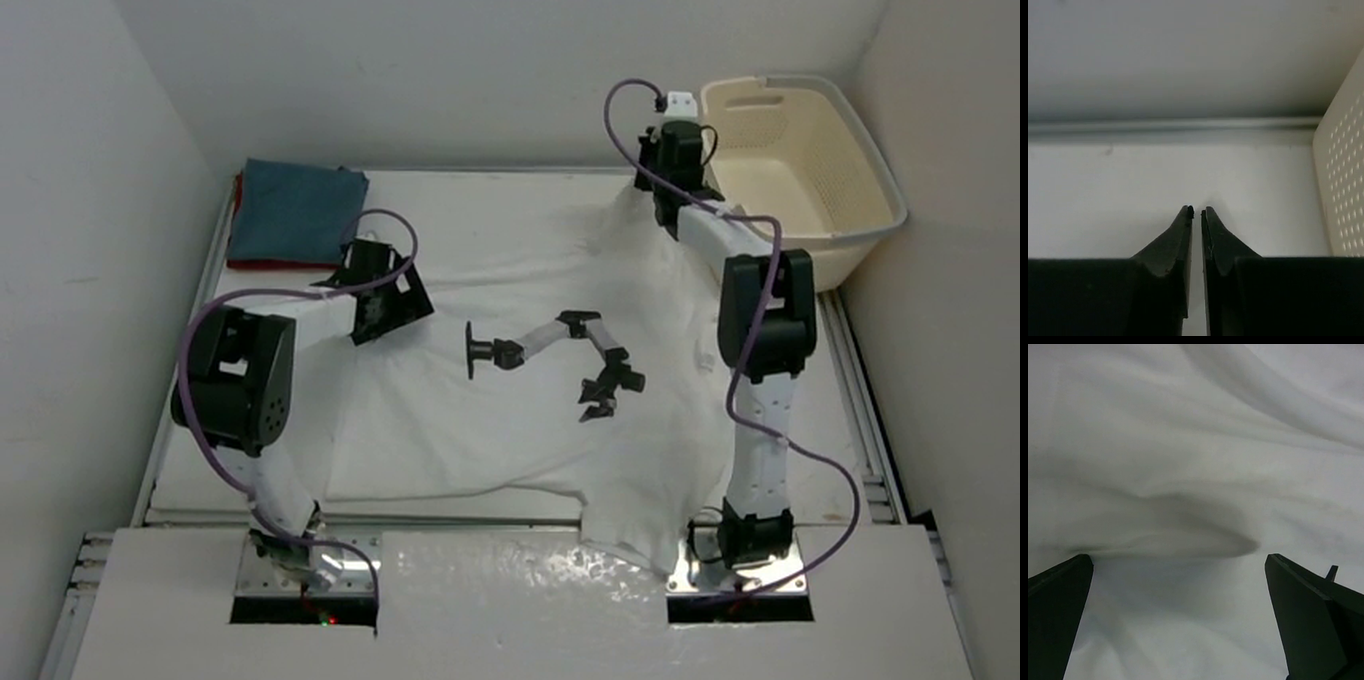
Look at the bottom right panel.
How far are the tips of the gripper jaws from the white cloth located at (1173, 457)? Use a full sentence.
The Euclidean distance from the gripper fingertips to the white cloth located at (1173, 457) is 52 mm.
